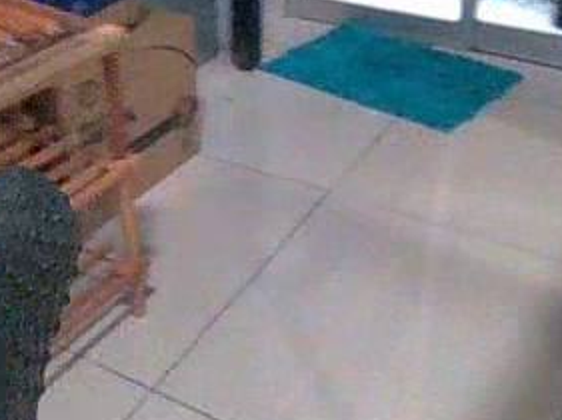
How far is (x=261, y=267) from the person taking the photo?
127.9cm

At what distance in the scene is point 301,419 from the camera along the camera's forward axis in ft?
3.46

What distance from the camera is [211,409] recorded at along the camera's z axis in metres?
1.06

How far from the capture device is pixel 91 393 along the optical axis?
1.07 metres

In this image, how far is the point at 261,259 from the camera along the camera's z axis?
4.238 feet

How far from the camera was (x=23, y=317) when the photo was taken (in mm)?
86

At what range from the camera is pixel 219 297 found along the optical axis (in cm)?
122.4

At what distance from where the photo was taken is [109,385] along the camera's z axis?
108.7 centimetres

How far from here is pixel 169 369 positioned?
1.11m
